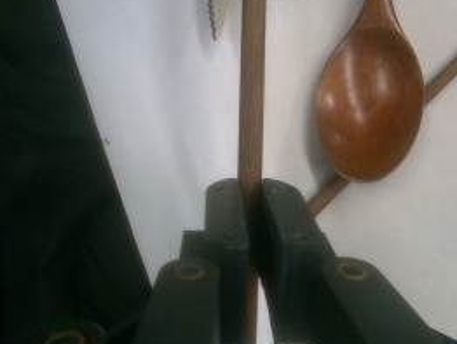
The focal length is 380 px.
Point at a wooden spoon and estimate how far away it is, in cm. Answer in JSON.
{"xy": [372, 82], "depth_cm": 14.8}
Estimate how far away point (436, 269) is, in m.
0.164
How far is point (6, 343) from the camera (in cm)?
19.7
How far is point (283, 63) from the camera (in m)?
0.166
